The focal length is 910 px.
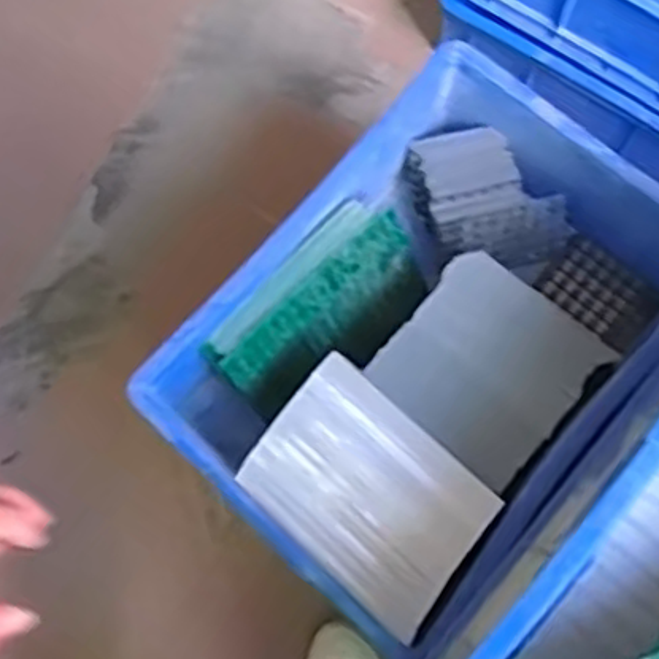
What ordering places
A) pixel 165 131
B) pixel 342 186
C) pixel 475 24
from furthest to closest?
pixel 165 131 > pixel 475 24 > pixel 342 186

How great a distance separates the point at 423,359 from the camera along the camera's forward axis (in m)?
0.822

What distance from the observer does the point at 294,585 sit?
117.6cm

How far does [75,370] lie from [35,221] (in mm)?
418

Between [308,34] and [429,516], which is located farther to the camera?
[308,34]

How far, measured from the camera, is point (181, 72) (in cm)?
136.6

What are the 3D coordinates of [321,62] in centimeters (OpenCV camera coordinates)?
(-1.2, -40.2, 134.2)

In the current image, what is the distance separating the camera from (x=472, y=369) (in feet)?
2.681

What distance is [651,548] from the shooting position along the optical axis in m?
0.620

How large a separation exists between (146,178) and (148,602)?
1.971 ft

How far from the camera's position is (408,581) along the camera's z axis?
2.514 ft

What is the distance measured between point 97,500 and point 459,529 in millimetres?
647

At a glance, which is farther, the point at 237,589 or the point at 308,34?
the point at 308,34

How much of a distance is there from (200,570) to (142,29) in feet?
3.022

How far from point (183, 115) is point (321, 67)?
220 mm

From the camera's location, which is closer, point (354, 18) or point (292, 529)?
point (292, 529)

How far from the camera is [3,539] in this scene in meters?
0.425

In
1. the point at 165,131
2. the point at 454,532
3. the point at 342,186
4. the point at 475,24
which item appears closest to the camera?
the point at 454,532

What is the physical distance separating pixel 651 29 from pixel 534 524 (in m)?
0.607

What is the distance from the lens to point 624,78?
113.1cm

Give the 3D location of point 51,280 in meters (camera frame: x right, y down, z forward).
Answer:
(-0.413, -0.073, 1.336)

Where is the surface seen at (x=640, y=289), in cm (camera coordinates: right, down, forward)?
(32.5, -4.2, 95.7)

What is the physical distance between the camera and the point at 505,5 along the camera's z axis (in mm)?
1139
